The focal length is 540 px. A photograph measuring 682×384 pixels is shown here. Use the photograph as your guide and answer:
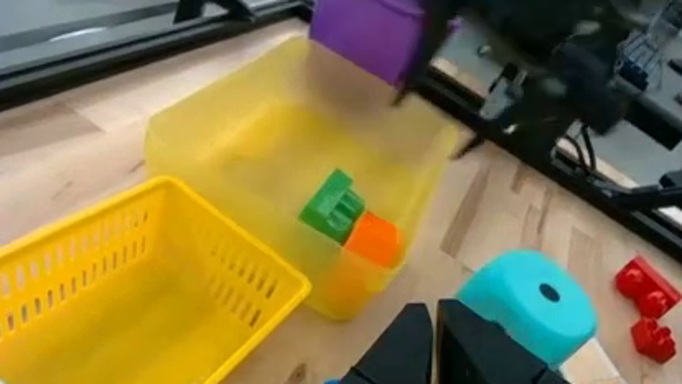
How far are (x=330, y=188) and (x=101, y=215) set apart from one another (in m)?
0.176

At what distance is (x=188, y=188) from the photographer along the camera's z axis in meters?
0.328

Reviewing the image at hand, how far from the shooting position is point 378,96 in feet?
1.791

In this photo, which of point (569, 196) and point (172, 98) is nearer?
point (172, 98)

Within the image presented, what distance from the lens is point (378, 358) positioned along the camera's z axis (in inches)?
3.00

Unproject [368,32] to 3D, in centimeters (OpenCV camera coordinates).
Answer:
(2.8, -15.9, 54.4)

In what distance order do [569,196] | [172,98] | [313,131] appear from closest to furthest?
[172,98] < [313,131] < [569,196]

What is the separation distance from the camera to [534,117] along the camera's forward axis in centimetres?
35.2

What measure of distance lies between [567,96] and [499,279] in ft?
0.444

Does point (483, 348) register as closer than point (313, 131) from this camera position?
Yes

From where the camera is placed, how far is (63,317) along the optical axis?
0.298m

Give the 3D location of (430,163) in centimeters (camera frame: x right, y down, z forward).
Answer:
(9.2, -2.8, 54.1)

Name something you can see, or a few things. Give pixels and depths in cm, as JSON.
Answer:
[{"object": "yellow basket", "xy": [99, 307], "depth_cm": 31.2}]

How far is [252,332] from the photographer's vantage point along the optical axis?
335 mm

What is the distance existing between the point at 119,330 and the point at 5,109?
0.663ft

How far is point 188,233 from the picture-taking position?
0.333 m

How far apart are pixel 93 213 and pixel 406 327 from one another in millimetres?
243

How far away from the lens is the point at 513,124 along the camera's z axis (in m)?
0.363
